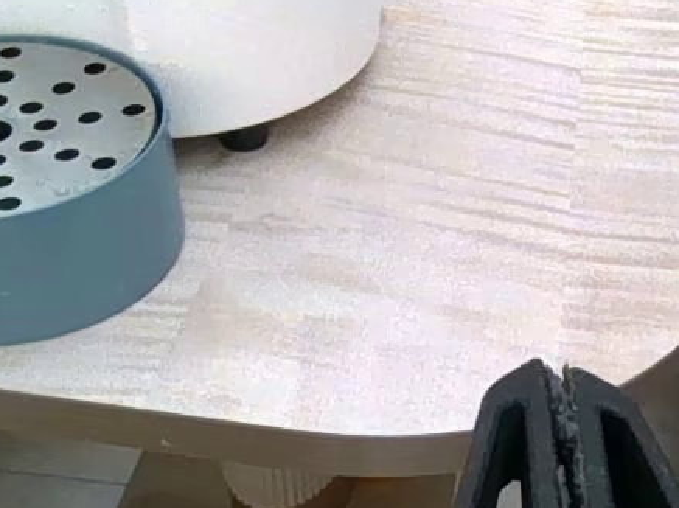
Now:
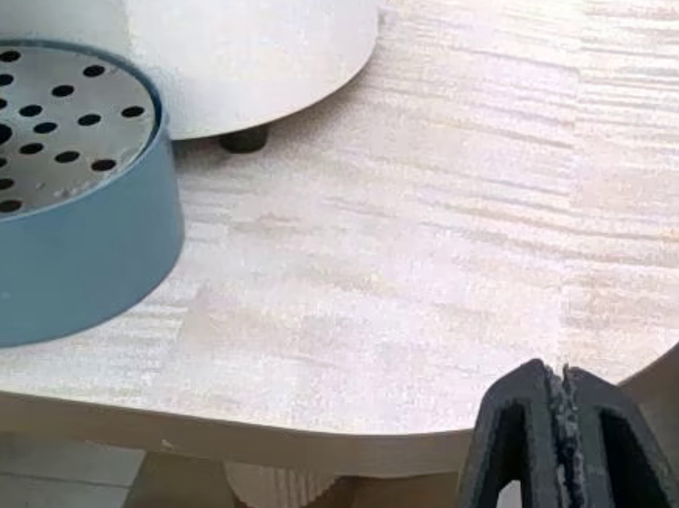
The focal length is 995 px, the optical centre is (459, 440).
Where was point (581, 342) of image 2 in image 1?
[582, 344]
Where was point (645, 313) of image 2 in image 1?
[646, 314]
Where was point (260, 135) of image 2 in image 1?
[261, 134]
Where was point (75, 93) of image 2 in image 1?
[76, 91]
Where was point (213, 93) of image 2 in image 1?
[214, 92]
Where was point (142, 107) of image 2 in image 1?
[143, 105]
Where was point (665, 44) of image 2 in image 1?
[667, 45]
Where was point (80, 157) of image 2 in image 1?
[80, 155]
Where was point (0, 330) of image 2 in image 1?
out of view
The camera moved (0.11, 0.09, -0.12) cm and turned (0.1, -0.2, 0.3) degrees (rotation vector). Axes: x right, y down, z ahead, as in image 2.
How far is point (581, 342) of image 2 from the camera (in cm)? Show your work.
Match in image 1: (582, 344)
Lens distortion: small
Without the rotation = (582, 344) rotated by (-0.1, 0.2, -0.3) degrees = (585, 345)
Parallax in x = 585 − 581 = 4 px, too small to triangulate
Depth ≈ 35.5 cm
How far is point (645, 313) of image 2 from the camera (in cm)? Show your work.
Match in image 1: (646, 314)
Lens distortion: small
Without the rotation = (646, 314) rotated by (-0.1, 0.2, -0.3) degrees = (649, 315)
Parallax in x = 649 − 645 = 4 px, too small to triangulate
Depth ≈ 36.9 cm
